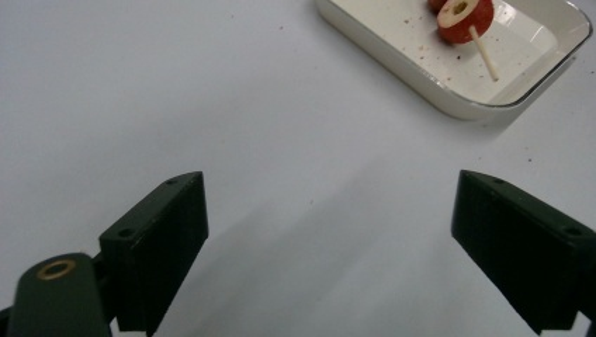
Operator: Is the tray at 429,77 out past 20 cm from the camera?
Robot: nope
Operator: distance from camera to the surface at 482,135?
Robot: around 17 cm
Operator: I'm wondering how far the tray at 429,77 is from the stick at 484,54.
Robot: around 6 cm
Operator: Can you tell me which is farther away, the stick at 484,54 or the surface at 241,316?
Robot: the stick at 484,54
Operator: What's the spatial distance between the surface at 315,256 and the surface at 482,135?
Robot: around 12 cm
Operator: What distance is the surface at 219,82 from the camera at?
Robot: around 16 cm
